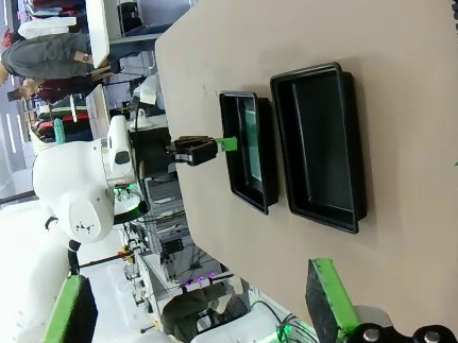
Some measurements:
What is the true length of the tray at (315, 100), not its size in pixels? A rough figure will do.
Answer:
about 19 centimeters
